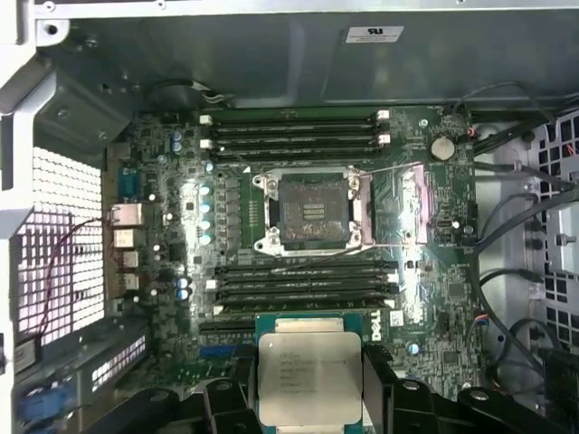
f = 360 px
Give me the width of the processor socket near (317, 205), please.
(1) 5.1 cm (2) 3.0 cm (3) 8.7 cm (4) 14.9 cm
(3) 8.7 cm
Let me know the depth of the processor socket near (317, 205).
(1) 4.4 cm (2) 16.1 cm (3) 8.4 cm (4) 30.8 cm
(4) 30.8 cm
